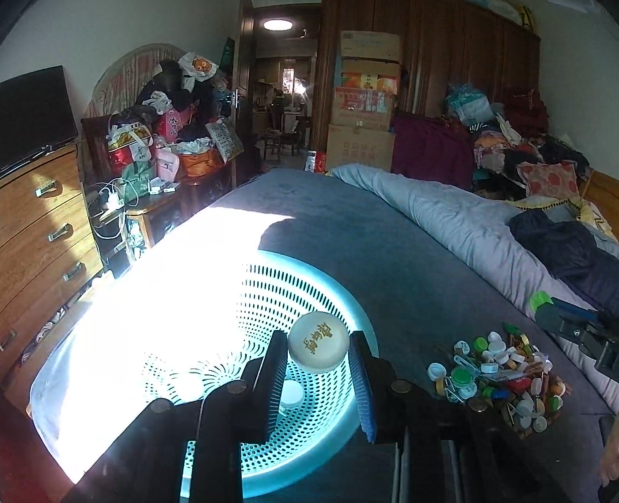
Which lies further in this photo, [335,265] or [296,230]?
[296,230]

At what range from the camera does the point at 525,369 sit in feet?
0.98

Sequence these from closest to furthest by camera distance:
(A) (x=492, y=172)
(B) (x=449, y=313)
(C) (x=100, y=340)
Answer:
(C) (x=100, y=340) < (B) (x=449, y=313) < (A) (x=492, y=172)

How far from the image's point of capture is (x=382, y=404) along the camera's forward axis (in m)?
0.07

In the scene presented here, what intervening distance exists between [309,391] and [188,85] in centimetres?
184.3

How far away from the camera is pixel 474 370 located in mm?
311

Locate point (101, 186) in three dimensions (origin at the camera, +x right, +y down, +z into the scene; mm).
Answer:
(-1042, -348, 952)

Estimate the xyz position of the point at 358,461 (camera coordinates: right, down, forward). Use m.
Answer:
(0.056, 0.242, 0.222)

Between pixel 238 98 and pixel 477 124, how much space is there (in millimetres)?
1896

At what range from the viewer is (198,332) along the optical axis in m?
0.37

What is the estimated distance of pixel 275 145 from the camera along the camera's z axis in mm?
4106

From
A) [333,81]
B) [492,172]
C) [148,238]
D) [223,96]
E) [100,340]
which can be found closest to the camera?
[100,340]

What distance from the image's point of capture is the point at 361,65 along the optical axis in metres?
1.40

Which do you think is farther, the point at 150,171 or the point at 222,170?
the point at 222,170

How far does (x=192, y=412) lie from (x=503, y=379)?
1.330 feet

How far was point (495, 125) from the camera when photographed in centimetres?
132.7

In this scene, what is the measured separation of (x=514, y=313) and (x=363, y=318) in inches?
19.95

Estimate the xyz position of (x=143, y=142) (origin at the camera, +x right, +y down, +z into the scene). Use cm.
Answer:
(-93.5, -63.1, 114.9)

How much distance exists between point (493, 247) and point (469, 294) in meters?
0.18

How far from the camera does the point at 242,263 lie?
397mm

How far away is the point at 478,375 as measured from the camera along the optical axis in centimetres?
30.0

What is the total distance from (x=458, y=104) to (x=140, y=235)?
7.002 feet

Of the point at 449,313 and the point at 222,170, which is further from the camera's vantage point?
the point at 222,170
